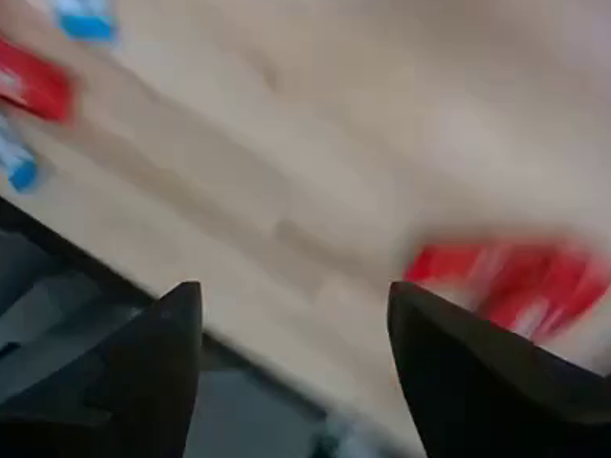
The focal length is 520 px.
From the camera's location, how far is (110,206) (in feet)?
1.137

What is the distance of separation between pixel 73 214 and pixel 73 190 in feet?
0.062

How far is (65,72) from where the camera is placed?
0.309 metres

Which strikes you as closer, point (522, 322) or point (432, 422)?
point (432, 422)

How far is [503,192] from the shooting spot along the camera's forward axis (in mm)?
296

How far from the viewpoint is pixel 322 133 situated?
0.299 m

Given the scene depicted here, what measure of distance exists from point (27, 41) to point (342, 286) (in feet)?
0.825

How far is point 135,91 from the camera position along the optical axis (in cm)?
30.8

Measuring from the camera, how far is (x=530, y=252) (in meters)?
0.303

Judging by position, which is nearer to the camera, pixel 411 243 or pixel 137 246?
pixel 411 243

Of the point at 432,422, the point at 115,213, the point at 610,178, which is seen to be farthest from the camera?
the point at 115,213

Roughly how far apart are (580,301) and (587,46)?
13.4 cm

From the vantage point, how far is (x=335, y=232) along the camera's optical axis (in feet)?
1.066

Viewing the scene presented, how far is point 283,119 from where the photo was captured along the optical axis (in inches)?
11.80

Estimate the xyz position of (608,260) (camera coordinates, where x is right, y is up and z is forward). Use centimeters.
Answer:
(16.8, -1.8, 30.2)

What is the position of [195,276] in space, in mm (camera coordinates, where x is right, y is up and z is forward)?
(-77, -33, 360)

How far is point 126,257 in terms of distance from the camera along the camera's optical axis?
14.31 inches

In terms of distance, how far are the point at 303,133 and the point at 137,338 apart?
0.782ft

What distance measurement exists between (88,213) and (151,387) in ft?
1.045

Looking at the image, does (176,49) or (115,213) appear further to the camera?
(115,213)

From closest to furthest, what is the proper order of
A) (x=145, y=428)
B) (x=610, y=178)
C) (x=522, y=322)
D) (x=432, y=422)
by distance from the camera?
(x=145, y=428) → (x=432, y=422) → (x=610, y=178) → (x=522, y=322)

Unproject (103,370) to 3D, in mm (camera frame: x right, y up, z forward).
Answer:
(-26, -18, 65)

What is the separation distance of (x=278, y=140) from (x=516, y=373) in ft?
0.814
